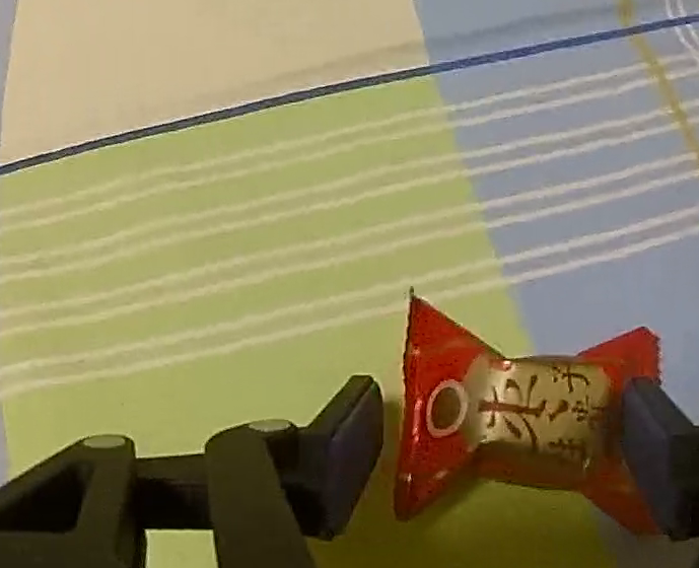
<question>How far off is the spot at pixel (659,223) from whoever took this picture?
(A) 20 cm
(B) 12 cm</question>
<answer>A</answer>
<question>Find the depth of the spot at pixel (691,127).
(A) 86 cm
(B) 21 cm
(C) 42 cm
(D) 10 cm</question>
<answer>B</answer>
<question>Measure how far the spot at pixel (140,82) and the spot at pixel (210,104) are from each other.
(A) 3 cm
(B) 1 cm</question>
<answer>A</answer>
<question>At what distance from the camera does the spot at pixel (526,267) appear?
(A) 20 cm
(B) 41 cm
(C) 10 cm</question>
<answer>A</answer>
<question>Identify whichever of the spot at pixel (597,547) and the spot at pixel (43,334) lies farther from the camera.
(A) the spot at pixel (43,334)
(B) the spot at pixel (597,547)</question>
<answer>A</answer>
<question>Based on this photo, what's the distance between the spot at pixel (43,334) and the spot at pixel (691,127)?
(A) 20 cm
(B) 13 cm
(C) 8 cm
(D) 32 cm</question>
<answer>A</answer>
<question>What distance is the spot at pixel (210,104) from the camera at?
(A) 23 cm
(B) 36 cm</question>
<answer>A</answer>
